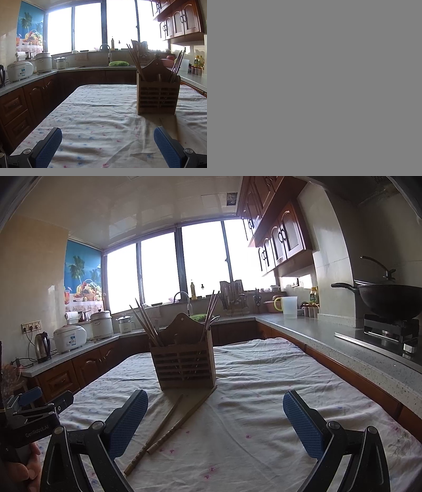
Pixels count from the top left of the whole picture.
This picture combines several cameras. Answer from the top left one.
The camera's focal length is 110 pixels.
Which sits closer to the camera, the surface at (37, 87) or the surface at (67, 12), in this frame? Reply in plain English.
The surface at (37, 87) is closest.
The surface at (163, 71) and the surface at (105, 130): which is further from the camera? Reply in plain English.
The surface at (163, 71), I'd say.
Need depth of the surface at (27, 81) from the camera. Reply in plain English.
I'd estimate 0.941 meters.
Is the surface at (116, 70) less than 0.8 meters from the camera?
no
